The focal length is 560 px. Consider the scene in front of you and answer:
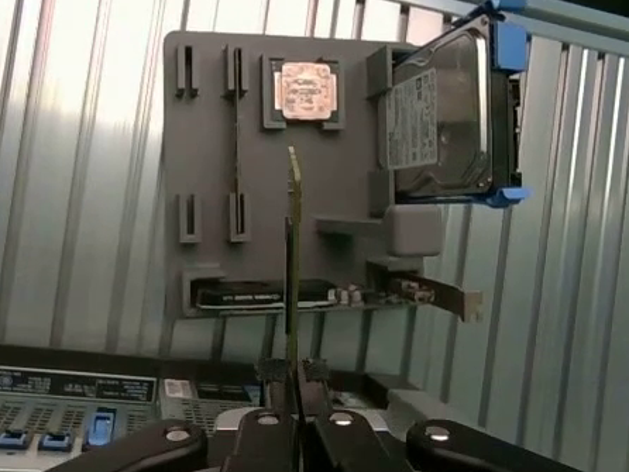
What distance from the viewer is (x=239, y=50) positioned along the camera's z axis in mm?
395

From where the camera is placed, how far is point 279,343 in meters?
0.44

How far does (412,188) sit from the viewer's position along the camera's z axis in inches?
15.74

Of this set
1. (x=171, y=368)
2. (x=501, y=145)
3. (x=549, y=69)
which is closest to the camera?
(x=501, y=145)

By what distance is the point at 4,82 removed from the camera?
37.5 cm

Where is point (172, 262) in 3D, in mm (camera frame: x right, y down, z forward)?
(-107, 20, 412)

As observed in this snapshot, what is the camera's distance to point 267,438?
10.1cm

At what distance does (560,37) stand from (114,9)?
0.39m

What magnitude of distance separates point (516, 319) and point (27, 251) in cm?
41.0

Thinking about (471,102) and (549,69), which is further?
(549,69)

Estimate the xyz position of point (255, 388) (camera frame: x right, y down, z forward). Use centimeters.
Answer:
(-4.4, 11.3, 41.6)

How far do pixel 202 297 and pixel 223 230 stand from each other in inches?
3.00

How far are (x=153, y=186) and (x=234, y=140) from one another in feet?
0.23

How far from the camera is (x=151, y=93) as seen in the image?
0.41m

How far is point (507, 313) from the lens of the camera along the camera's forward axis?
50.7 cm

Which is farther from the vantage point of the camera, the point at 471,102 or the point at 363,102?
the point at 363,102

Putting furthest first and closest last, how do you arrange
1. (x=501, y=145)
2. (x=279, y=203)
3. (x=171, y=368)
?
1. (x=279, y=203)
2. (x=171, y=368)
3. (x=501, y=145)

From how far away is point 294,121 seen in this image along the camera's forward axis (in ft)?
1.39

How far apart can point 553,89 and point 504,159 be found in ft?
0.80

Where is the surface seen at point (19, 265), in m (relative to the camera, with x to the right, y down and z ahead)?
(-0.213, 0.022, 0.383)

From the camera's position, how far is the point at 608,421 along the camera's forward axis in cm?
54.3

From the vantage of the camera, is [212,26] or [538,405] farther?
[538,405]

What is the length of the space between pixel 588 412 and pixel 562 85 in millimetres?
300
